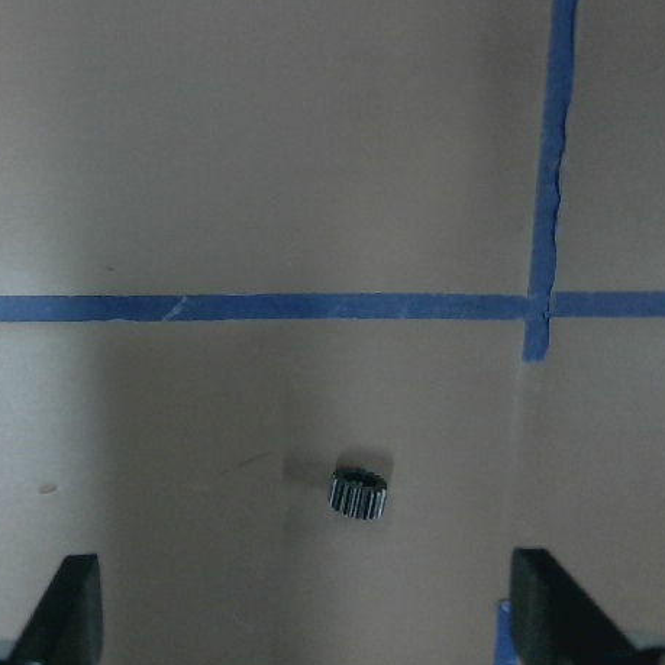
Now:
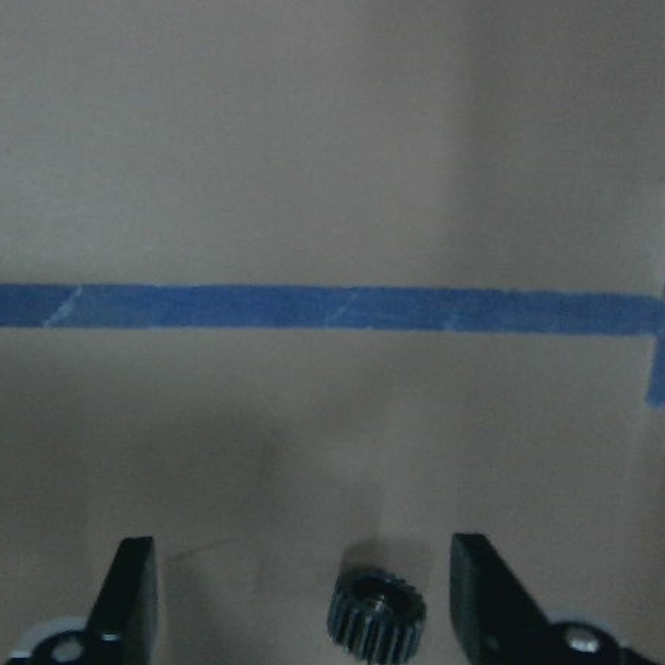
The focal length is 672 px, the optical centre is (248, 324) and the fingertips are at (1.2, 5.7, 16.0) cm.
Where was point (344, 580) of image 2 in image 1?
[338, 472]
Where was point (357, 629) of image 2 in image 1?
[347, 500]
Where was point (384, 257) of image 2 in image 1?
[363, 276]
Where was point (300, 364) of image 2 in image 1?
[313, 340]
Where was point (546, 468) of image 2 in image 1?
[461, 403]
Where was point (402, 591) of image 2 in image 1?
[373, 479]
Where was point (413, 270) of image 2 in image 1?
[380, 283]
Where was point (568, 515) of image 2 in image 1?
[475, 432]
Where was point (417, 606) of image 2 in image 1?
[382, 483]
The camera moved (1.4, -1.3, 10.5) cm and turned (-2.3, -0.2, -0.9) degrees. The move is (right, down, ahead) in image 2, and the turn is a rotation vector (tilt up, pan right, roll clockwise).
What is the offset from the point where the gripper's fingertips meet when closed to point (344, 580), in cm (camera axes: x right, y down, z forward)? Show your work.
Match in image 1: (338, 472)
Lens distortion: small
Without the rotation = (338, 472) rotated by (2.3, 0.2, 0.9) degrees = (338, 445)
Parallax in y = 445 - 580 = -135 px
Pixels from centre = 445 - 324 = 121 px
Depth = (focal length * move down - pixels from centre * move ahead) / parallax = (672 * (-1.3) - 121 * 10.5) / (-135) = (-873.6 - 1270.5) / (-135) = -2144.1 / (-135) = 15.9 cm
Right of the camera = (x - centre x) * depth / focal length = (344 - 248) * 15.9 / 672 = 2.3 cm
Down from the camera = (y - centre y) * depth / focal length = (580 - 324) * 15.9 / 672 = 6.1 cm
From the fingertips = (right, down, depth) - fingertips = (2.3, 6.1, 15.9) - (1.2, 5.7, 16.0) = (1.1, 0.4, -0.1) cm
If I closed now, would that point be between the fingertips? yes
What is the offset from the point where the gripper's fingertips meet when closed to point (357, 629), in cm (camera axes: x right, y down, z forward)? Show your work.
Match in image 1: (347, 500)
Lens distortion: small
Without the rotation = (347, 500) rotated by (2.3, 0.2, 0.9) degrees = (346, 473)
Parallax in y = 473 - 629 = -156 px
Pixels from centre = 473 - 324 = 149 px
Depth = (focal length * move down - pixels from centre * move ahead) / parallax = (672 * (-1.3) - 149 * 10.5) / (-156) = (-873.6 - 1564.5) / (-156) = -2438.1 / (-156) = 15.6 cm
Right of the camera = (x - centre x) * depth / focal length = (357 - 248) * 15.6 / 672 = 2.5 cm
Down from the camera = (y - centre y) * depth / focal length = (629 - 324) * 15.6 / 672 = 7.1 cm
From the fingertips = (right, down, depth) - fingertips = (2.5, 7.1, 15.6) - (1.2, 5.7, 16.0) = (1.3, 1.4, -0.4) cm
If I closed now, would that point be between the fingertips? maybe
